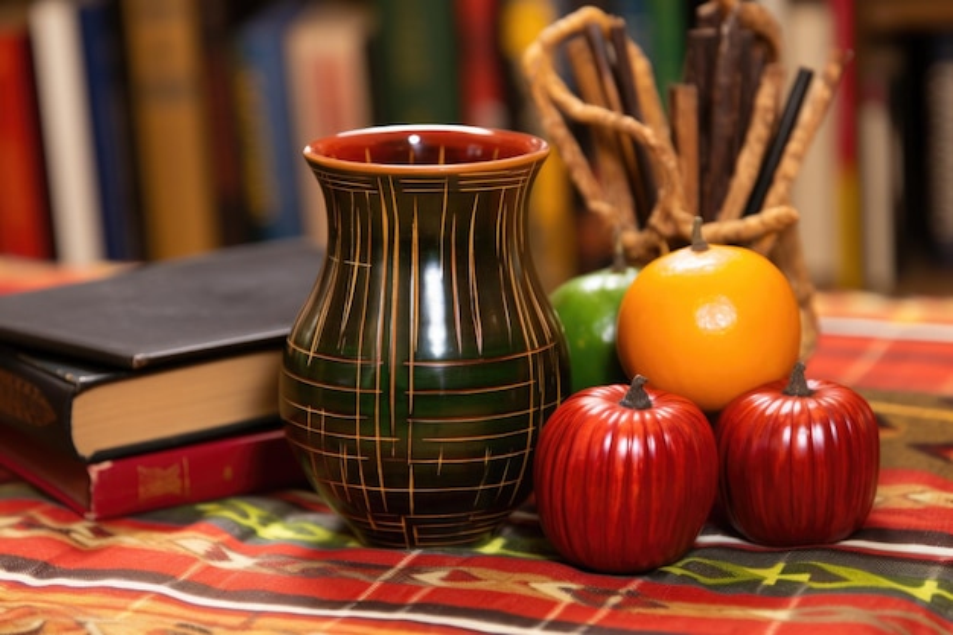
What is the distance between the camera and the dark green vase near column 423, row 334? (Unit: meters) Depth: 0.953 m.
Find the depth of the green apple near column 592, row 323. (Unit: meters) About 1.046 m from the camera.
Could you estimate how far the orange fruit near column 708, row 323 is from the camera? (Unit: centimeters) It's roughly 97.9 cm from the lens.
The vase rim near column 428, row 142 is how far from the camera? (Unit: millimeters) Depth: 1018 mm.
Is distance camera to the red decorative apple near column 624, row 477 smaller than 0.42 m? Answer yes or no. No
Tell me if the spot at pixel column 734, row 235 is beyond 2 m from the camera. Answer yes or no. No
